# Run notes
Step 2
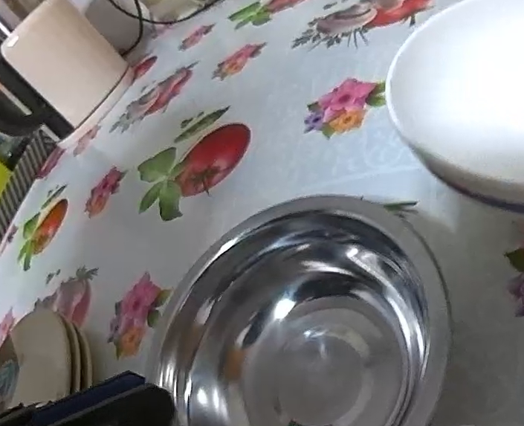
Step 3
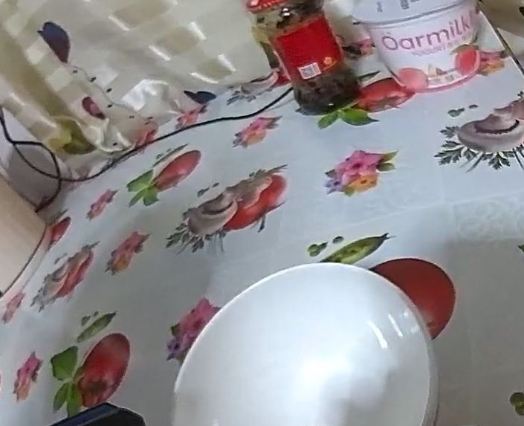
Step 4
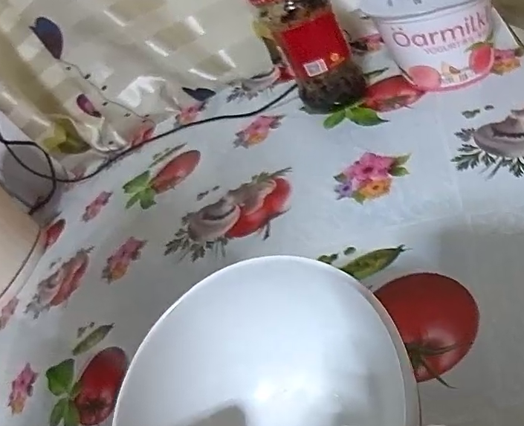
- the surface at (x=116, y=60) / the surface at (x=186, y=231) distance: 27.8cm.
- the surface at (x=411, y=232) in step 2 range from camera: 14.7cm.
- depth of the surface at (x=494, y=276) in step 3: 22.1cm.
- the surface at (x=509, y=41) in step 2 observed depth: 15.3cm.
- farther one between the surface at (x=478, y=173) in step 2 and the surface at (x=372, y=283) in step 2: The surface at (x=372, y=283) in step 2.
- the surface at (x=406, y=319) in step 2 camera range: 15.3cm.
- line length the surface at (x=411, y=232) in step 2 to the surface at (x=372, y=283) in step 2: 3.0cm.
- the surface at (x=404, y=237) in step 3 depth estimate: 27.5cm.
